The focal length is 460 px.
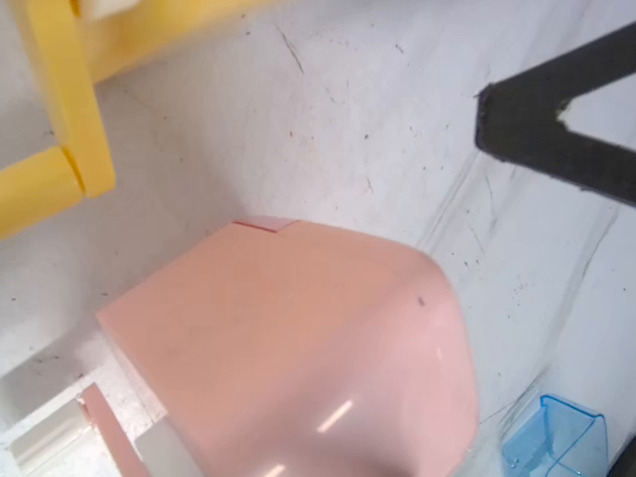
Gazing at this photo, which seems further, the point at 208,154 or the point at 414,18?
the point at 414,18

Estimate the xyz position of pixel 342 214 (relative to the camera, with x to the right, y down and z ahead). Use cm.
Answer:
(0.8, -0.8, 18.4)

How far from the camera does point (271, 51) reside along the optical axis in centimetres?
14.9

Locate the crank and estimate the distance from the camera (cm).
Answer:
(49, 440), 11.5 cm

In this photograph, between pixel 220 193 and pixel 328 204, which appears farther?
pixel 328 204

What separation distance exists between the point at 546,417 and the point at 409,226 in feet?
0.630

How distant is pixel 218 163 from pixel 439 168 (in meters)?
0.112

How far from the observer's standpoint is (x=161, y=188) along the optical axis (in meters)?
0.130

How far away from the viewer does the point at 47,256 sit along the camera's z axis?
110 millimetres

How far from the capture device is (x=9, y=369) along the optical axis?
10.7 cm

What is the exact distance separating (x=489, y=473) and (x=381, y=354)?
10.50 inches

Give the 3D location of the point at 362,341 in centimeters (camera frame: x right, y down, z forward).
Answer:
(0.7, 1.8, 8.7)

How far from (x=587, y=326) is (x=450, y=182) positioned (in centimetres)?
19.6

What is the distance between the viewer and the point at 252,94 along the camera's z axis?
0.147m

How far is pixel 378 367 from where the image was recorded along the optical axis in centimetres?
8.7

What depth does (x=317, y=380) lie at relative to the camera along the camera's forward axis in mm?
81

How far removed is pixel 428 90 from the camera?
0.205 meters

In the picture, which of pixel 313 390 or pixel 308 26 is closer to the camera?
pixel 313 390

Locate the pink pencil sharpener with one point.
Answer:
[299, 355]
